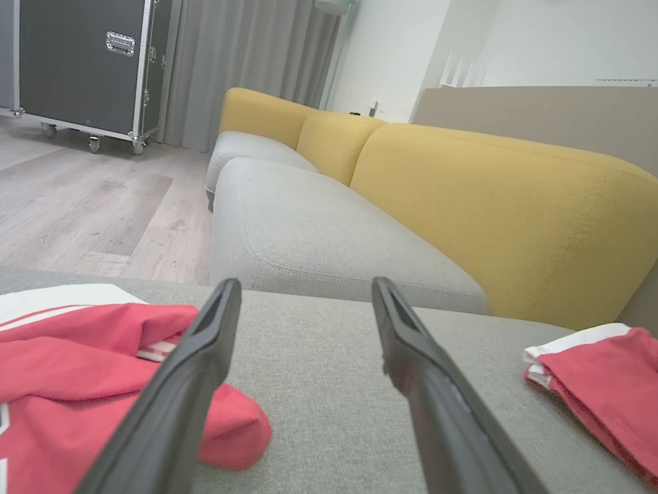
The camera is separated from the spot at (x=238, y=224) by 0.7 m.
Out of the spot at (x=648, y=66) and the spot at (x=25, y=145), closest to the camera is the spot at (x=648, y=66).
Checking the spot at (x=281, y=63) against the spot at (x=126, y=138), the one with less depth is the spot at (x=126, y=138).
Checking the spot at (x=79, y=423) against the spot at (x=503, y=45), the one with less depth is the spot at (x=79, y=423).
